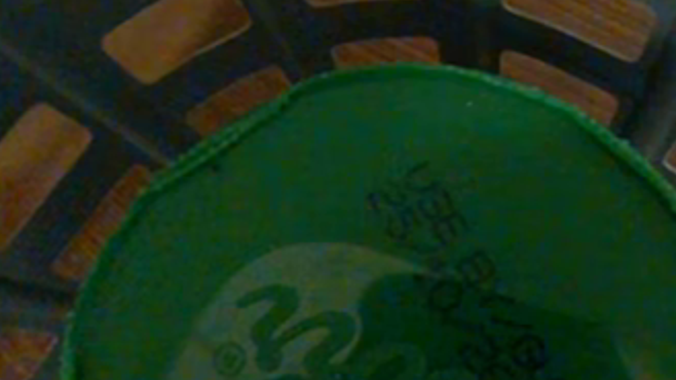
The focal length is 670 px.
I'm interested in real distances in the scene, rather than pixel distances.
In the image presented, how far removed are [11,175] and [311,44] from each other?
0.047m

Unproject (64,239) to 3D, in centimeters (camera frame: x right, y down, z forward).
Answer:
(-4.2, 0.8, 11.0)

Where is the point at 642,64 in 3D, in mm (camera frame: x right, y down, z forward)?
(39, -16, 82)

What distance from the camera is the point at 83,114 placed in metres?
0.098

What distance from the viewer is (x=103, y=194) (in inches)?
4.39

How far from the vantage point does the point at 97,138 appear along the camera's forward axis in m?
0.104

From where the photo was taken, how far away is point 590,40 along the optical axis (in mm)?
85

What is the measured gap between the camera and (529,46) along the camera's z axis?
0.095m

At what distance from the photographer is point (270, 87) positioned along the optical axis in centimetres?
11.6

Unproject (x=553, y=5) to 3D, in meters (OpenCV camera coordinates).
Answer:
(0.028, -0.024, 0.083)

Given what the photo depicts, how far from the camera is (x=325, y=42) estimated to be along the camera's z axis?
0.108 meters

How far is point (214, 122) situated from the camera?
11.7cm

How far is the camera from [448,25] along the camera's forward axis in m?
0.101
